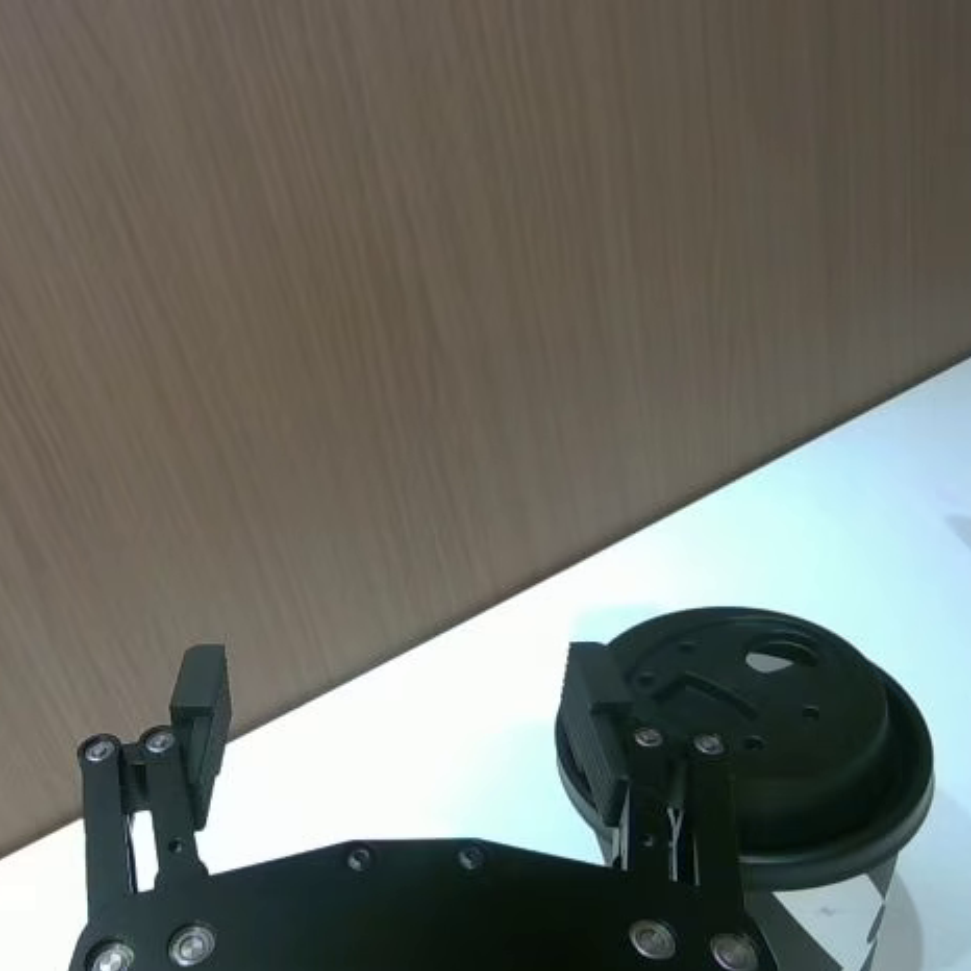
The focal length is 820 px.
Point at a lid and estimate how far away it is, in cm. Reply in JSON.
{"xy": [830, 755], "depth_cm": 18.1}
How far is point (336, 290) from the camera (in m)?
0.369
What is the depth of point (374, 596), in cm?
42.7
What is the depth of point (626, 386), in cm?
45.9
